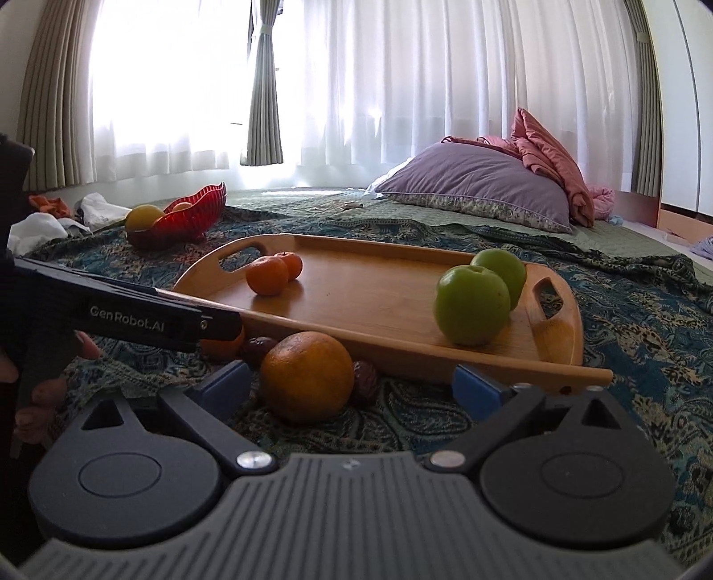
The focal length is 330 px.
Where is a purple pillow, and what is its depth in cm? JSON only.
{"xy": [473, 180], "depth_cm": 96.1}
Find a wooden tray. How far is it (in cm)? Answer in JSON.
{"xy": [370, 295], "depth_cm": 31.6}
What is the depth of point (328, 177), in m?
1.858
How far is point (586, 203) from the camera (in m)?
0.864
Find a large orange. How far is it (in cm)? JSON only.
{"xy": [308, 373], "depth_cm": 15.2}
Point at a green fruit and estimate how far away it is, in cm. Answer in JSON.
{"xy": [471, 307], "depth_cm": 20.8}
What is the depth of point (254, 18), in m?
1.485
